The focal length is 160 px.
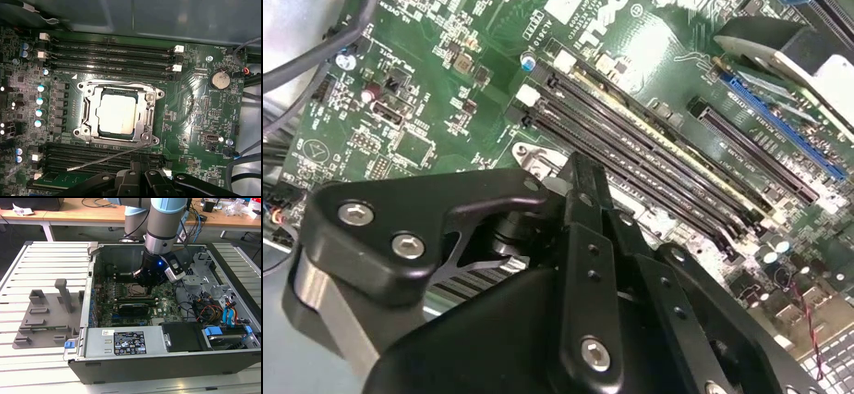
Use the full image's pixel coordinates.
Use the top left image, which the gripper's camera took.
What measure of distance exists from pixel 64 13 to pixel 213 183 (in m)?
0.255

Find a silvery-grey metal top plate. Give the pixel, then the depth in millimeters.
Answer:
(117,114), 187 millimeters

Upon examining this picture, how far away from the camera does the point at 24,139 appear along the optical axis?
0.199 meters

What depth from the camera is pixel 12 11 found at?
0.156m

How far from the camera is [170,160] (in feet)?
0.641

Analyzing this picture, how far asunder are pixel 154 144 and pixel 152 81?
0.243 feet

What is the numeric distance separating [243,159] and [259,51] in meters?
0.132

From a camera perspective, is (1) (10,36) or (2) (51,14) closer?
(2) (51,14)

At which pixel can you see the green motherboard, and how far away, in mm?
[192,110], 192 mm

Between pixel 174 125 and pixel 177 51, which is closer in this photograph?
pixel 177 51

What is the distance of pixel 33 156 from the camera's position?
0.592 ft

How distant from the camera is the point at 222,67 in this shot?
189 mm

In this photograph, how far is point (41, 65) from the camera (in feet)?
0.578

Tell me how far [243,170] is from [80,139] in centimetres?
21.2

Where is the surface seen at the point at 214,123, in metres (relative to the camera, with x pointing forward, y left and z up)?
(0.192, -0.101, -0.029)

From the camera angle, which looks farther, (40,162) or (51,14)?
(40,162)

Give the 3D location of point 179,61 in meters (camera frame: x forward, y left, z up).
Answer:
(0.174, -0.054, 0.042)

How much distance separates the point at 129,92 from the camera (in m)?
0.189

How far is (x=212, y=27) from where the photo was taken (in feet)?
0.495
